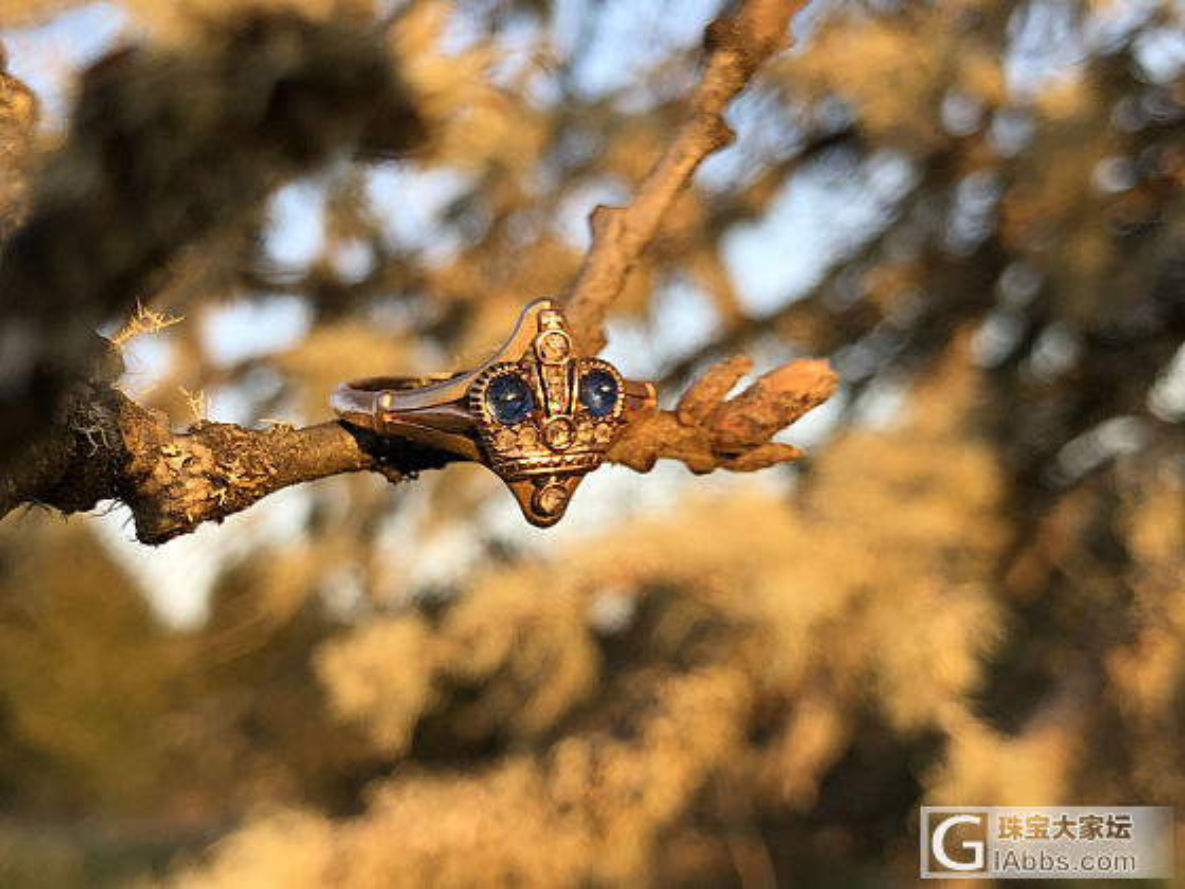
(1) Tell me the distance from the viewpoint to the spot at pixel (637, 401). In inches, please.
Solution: 5.7 in
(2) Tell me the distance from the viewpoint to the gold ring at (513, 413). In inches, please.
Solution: 5.5 in
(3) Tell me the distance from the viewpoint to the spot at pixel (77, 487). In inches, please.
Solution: 5.2 in
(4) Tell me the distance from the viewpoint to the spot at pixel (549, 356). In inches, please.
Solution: 5.5 in
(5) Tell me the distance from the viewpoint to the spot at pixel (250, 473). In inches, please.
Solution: 5.5 in
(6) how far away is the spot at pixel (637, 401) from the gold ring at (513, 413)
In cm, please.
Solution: 0.9 cm
